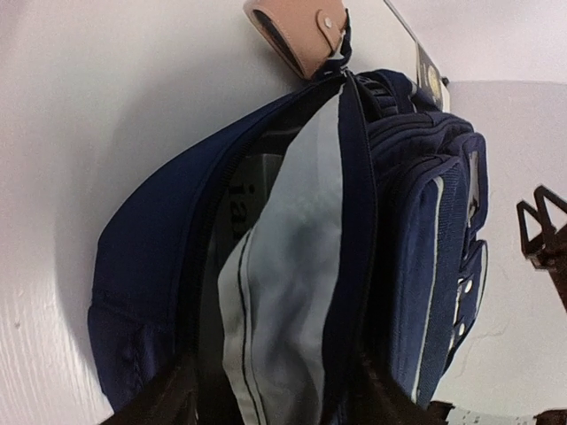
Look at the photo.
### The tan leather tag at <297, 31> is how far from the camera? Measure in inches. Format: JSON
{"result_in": 8.0}

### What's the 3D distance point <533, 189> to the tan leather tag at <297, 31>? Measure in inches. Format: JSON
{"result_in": 26.2}

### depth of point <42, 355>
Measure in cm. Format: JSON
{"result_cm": 11.5}

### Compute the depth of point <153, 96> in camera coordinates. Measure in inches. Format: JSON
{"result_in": 6.0}

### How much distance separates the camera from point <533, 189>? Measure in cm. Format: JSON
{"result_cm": 51.9}

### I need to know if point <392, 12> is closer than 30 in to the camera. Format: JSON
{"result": true}

